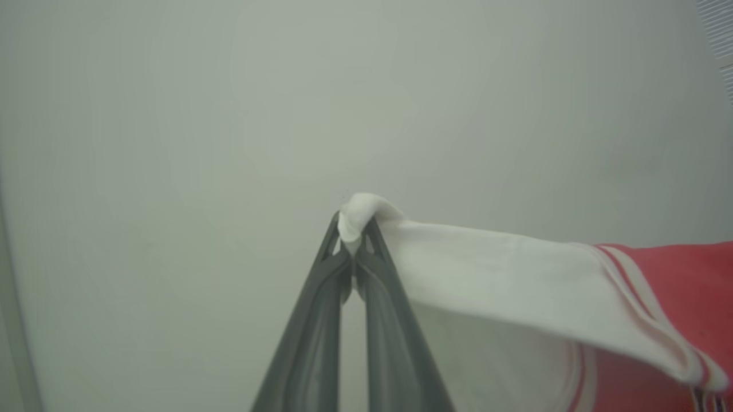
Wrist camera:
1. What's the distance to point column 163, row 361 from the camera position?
Approximately 532 mm
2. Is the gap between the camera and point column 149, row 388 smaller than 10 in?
No
